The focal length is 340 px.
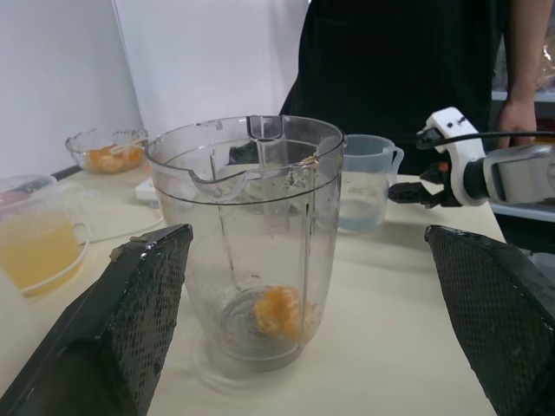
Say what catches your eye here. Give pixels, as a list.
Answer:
- person (390, 70)
- jar (247, 235)

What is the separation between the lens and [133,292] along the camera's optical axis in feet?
0.203

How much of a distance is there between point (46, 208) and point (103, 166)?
30.9cm

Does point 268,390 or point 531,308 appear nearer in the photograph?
point 531,308

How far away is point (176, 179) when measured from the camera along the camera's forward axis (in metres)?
0.185

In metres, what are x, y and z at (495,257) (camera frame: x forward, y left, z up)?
(0.070, -0.044, -0.010)

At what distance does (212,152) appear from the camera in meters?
0.268

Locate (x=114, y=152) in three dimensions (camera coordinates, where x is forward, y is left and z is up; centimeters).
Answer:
(65.1, 31.7, 10.5)

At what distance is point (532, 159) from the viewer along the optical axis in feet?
1.065

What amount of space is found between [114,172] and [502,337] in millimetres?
716

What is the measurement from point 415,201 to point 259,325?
0.287 metres

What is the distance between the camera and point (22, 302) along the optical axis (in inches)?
8.67

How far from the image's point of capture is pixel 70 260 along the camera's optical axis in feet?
1.302

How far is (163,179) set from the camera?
7.64 inches

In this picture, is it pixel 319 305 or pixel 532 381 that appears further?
pixel 319 305

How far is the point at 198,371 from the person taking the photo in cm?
27.2

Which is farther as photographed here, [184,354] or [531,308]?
[184,354]

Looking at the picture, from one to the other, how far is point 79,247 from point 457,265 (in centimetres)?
44.5
